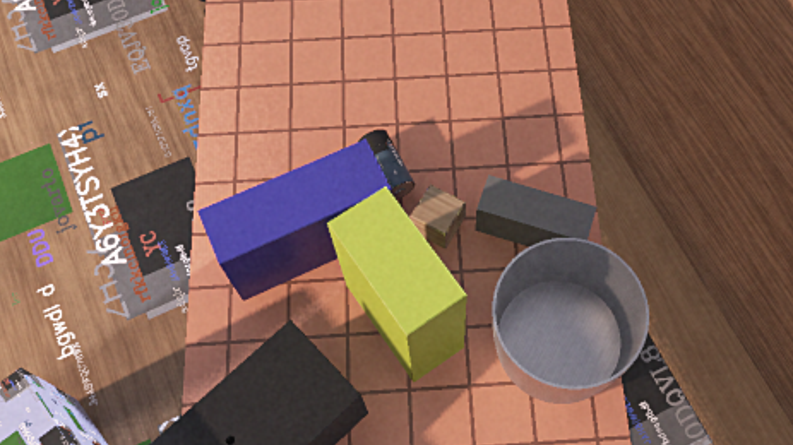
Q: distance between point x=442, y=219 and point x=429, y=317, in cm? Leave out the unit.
13.6
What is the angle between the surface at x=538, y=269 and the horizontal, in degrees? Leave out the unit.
85
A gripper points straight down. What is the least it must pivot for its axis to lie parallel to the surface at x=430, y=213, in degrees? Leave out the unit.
89
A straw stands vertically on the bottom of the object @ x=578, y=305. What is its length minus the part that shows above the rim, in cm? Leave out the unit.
6.9
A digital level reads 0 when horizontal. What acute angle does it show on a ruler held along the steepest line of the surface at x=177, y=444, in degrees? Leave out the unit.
0
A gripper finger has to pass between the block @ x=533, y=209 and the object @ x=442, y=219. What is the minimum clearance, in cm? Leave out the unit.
1.0
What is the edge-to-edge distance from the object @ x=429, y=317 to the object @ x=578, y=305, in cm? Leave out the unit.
1.8
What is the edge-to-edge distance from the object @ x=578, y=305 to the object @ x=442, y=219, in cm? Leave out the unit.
5.8
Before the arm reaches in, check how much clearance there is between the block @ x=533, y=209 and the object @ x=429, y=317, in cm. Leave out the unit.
5.9
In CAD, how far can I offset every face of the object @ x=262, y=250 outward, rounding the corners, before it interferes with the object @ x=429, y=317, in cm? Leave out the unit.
1.5
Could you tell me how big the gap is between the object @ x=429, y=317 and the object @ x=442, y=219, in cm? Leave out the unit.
2.1
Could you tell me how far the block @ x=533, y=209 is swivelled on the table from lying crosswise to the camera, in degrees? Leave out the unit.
19
